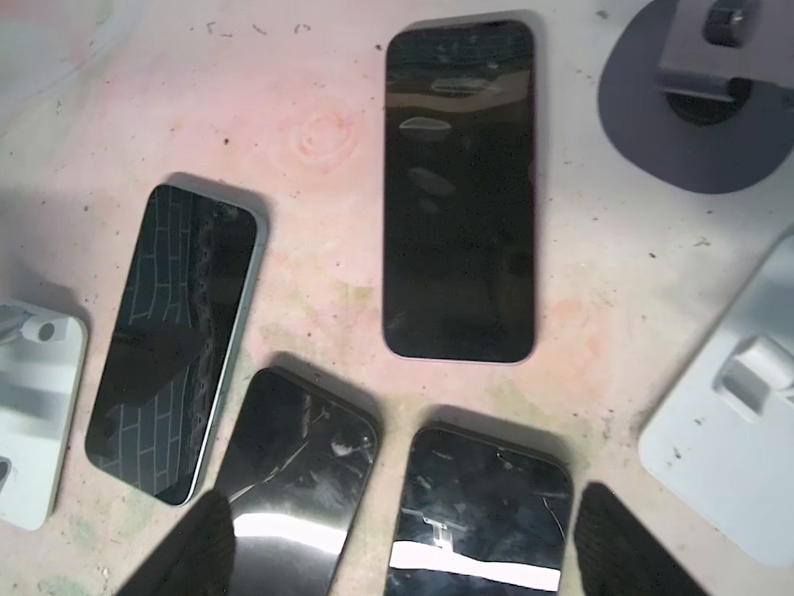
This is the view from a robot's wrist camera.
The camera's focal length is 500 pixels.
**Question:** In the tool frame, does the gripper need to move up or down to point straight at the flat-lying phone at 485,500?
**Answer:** down

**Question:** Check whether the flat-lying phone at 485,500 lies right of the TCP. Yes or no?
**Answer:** Yes.

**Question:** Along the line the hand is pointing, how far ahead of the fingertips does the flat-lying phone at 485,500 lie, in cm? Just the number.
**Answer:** 8.1

